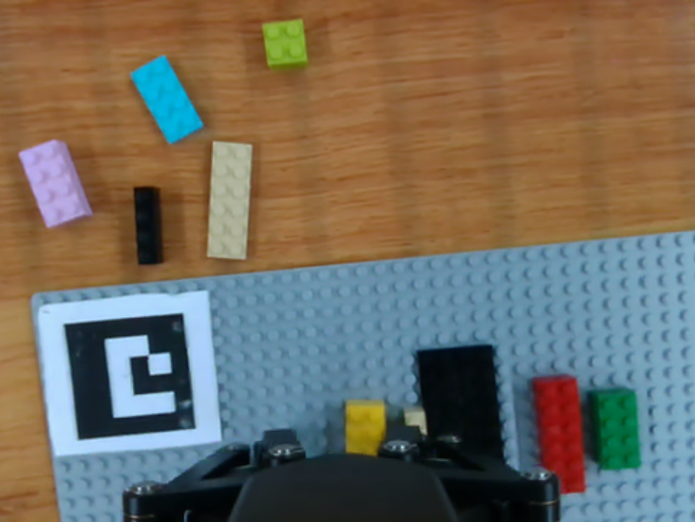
From one end to the other, the red block near [558, 405] is roughly 2in.
A string stretched from the black block near [148, 226] to the grey baseplate near [634, 312] would measure 8in.
